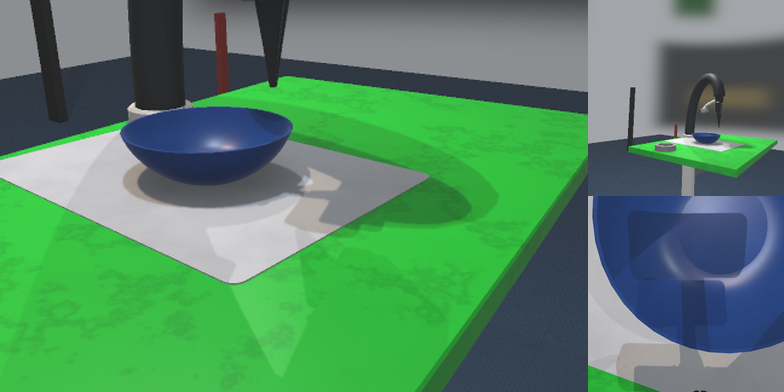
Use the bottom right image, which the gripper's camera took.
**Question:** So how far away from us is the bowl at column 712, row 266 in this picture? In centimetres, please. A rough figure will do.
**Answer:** 18 cm.

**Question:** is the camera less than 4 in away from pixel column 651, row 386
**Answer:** Nope.

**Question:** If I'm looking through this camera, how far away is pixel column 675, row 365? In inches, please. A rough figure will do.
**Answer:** 9 in.

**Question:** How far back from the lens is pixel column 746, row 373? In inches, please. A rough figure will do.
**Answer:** 9 in.

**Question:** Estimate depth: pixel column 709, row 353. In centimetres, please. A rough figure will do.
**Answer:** 21 cm.

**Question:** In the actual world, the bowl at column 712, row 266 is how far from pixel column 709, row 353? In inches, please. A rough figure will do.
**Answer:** 4 in.

